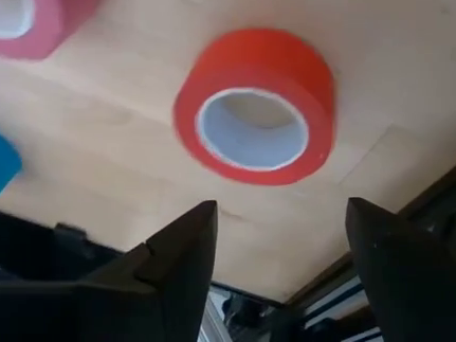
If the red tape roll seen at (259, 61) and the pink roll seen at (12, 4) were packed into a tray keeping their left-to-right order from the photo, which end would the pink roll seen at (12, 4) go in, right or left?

left

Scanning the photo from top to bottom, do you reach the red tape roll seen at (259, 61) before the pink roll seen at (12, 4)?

no

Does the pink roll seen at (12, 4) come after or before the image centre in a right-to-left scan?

after

